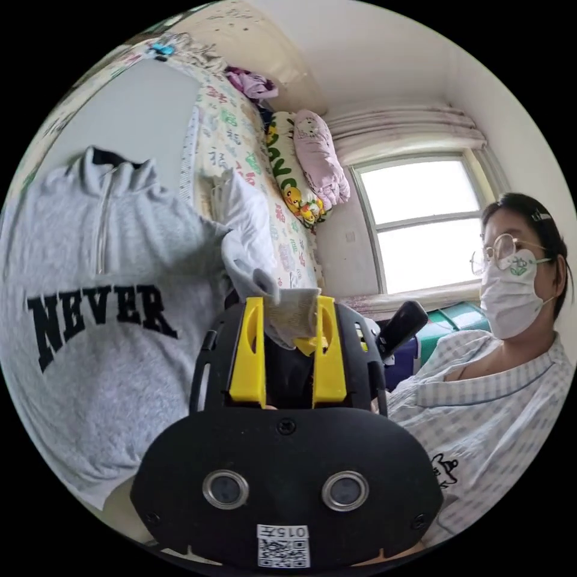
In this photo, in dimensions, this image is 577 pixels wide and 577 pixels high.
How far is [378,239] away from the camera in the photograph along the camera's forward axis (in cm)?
133.0

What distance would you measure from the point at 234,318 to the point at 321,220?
4.701ft

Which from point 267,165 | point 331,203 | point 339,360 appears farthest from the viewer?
point 331,203

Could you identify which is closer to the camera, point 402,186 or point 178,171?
point 178,171

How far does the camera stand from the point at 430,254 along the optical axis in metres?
1.19

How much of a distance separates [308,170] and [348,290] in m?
0.94

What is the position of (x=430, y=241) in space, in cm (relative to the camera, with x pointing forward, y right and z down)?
(117.3, 126.7, -47.8)

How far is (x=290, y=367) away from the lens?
0.48 m

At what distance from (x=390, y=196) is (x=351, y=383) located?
178.8 centimetres

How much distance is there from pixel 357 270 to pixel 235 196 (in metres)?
1.14

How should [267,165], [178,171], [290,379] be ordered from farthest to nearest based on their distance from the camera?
[267,165] > [290,379] > [178,171]

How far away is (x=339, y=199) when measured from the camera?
1.10 metres

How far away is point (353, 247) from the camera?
1.31m

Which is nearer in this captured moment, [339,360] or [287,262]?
[339,360]

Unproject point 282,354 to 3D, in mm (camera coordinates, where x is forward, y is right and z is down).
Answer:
(450, -24, 168)

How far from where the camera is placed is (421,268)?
1240 mm

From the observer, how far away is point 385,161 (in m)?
1.12

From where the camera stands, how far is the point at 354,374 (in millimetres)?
68

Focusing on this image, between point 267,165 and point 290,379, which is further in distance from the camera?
point 267,165

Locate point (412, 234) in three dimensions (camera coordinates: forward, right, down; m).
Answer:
(1.237, 1.109, -0.550)

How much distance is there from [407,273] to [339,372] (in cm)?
162.3

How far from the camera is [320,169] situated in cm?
79.5
